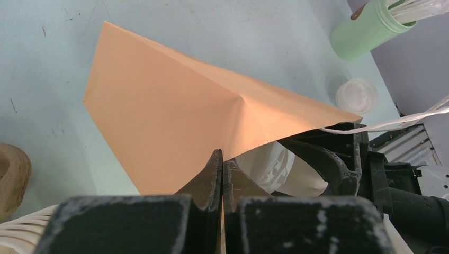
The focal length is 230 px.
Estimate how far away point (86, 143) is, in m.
0.384
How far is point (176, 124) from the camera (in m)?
0.173
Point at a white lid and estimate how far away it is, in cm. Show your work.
Location: (357, 95)
Edge pixels: (335, 96), (378, 96)
Apparent span = 378 - 335 = 43 px
Physical span ≈ 11.3 cm
Distance from the camera = focal length · physical span / apparent span = 230 · 11.3 / 43 = 60.4 cm
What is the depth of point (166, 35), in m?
0.473
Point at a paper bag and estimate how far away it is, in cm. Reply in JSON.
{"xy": [175, 108], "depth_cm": 17.3}
